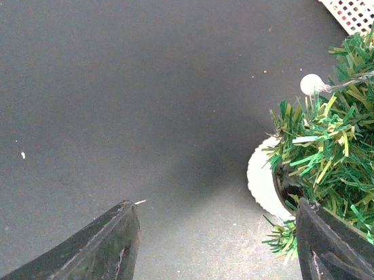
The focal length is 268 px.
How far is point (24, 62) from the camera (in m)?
0.25
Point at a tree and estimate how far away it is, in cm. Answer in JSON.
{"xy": [360, 155], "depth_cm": 11.9}
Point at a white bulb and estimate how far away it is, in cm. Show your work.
Location: (311, 84)
Endpoints: (304, 93), (320, 77)
Apparent size = sqrt((320 - 304)^2 + (93 - 77)^2) = 23 px
Physical size ≈ 1.6 cm
Depth = focal length * physical size / apparent size = 268 * 1.6 / 23 = 18.6 cm
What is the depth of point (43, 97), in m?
0.25
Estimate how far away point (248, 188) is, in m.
0.30
